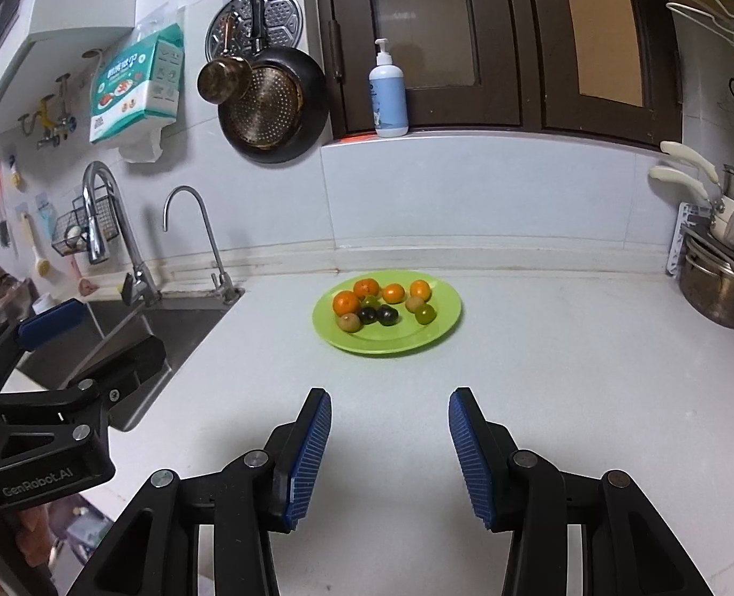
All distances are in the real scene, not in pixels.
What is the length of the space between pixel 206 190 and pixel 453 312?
21.77 inches

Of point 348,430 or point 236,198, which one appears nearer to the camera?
point 348,430

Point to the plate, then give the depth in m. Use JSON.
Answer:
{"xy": [439, 325], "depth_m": 0.424}

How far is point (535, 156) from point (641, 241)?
292 mm

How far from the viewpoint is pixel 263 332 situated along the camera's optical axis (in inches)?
19.34

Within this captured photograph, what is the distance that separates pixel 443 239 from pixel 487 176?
143 mm

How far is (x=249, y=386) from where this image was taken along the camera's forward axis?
15.28 inches

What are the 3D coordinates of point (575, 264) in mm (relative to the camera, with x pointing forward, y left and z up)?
(528, -390, 67)

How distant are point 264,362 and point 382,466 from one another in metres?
0.227

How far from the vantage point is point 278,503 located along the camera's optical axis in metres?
0.065

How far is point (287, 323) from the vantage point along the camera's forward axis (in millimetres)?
504

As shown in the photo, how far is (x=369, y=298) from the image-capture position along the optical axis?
484 mm

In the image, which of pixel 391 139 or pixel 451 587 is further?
pixel 391 139

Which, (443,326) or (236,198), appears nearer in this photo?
(443,326)

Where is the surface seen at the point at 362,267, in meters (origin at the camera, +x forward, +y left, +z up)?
(0.627, 0.008, 0.058)

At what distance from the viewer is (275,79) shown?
44.0 centimetres

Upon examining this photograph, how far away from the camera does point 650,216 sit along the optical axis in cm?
44.9

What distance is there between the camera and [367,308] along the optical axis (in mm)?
460
